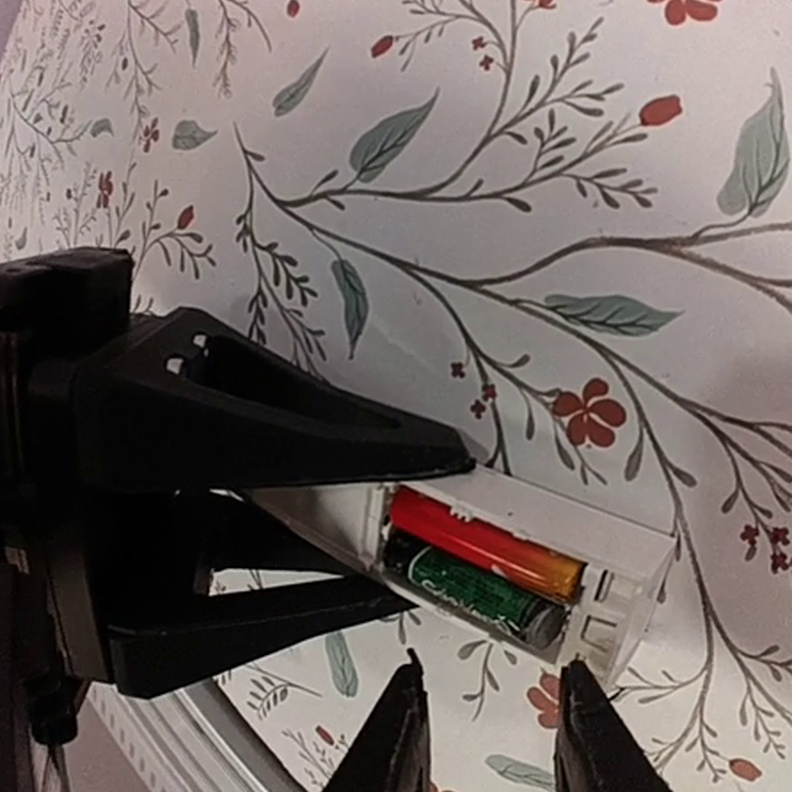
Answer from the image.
How much does the wrist need to advance for the fingertips to be even with the green battery (m)? 0.023
